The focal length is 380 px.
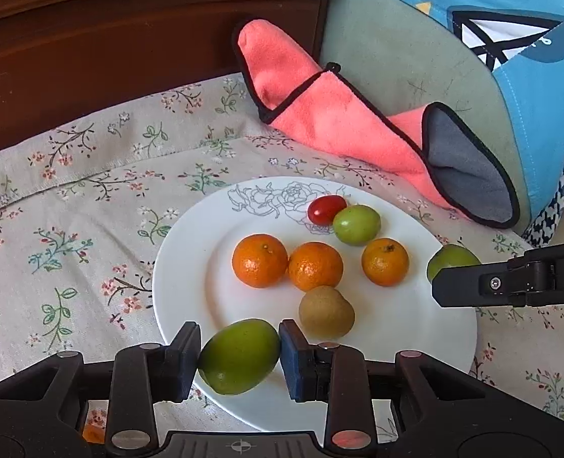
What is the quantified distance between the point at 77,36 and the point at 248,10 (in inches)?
7.08

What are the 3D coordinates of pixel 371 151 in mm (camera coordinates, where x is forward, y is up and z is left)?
(355, 75, -88)

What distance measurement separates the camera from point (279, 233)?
0.272 metres

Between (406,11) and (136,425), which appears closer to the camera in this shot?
(136,425)

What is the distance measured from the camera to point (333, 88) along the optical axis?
0.374 m

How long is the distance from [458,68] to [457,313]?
24.6 centimetres

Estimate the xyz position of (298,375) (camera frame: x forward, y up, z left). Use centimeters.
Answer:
(10.3, -4.2, -0.5)

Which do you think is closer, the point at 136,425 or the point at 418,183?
the point at 136,425

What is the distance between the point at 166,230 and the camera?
259 mm

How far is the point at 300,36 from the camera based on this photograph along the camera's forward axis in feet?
1.369

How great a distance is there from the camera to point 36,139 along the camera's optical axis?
0.262 meters

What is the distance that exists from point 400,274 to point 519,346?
0.372ft

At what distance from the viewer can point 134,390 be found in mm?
73

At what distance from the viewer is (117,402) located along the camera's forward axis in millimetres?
68

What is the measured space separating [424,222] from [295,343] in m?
0.242

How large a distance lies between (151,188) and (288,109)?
16.6cm

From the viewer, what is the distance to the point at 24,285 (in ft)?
0.667

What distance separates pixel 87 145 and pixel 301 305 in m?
0.225

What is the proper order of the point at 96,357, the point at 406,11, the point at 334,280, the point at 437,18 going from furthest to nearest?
the point at 406,11
the point at 437,18
the point at 334,280
the point at 96,357

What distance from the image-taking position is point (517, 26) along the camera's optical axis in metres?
0.256

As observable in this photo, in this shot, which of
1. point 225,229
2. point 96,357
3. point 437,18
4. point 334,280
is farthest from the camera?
point 437,18

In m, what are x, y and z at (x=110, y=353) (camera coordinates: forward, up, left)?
(0.185, -0.070, 0.094)

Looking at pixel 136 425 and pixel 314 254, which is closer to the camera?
pixel 136 425
